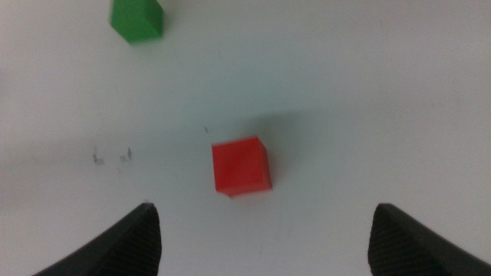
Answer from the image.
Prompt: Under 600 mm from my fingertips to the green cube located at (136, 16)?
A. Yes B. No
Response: A

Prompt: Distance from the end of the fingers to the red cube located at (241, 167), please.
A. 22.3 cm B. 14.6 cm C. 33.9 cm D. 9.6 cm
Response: A

